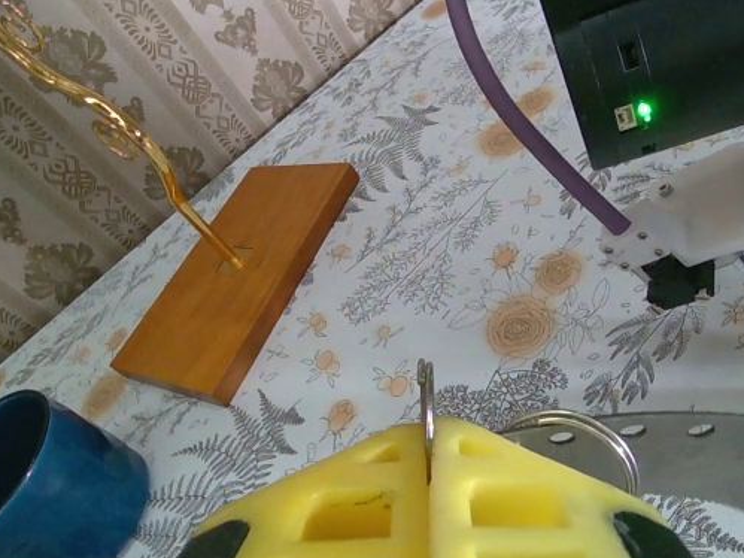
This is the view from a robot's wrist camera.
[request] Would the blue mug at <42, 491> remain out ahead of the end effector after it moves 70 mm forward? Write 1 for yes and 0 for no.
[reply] 1
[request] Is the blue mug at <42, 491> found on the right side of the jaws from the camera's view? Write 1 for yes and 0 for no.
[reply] 0
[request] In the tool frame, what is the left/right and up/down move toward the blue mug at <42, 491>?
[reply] 195 mm left / 173 mm down
